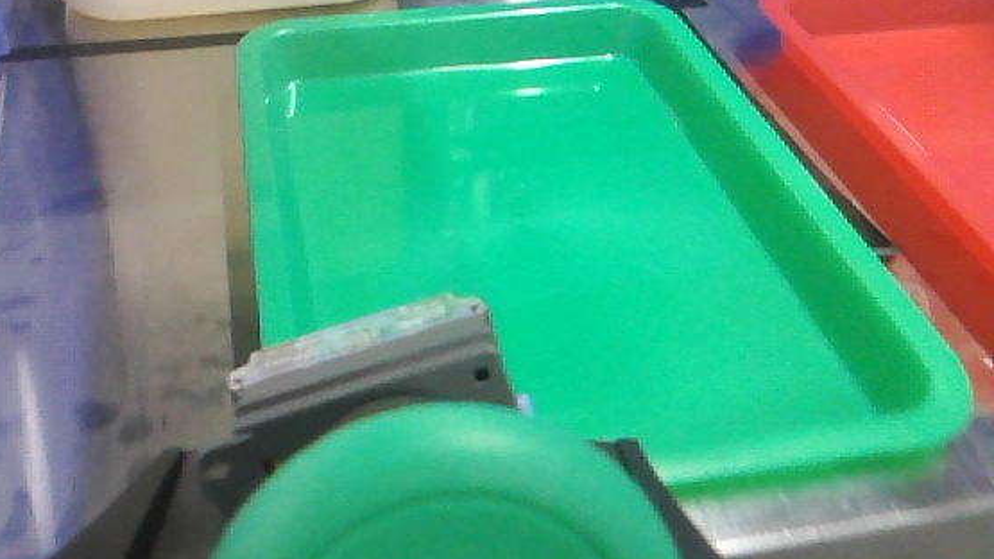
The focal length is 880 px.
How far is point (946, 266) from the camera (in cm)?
40.7
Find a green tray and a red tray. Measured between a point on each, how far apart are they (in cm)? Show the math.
Green tray: at (557, 162), depth ≈ 46.9 cm
Red tray: at (880, 76), depth ≈ 53.1 cm
Gap across the image ≈ 21.3 cm
Depth gap = 53.1 - 46.9 = 6.2 cm
Total distance = √(gap across the image² + depth gap²) = √(21.3² + 6.2²) = 22.2 cm
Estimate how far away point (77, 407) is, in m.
0.350
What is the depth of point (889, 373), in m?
0.350
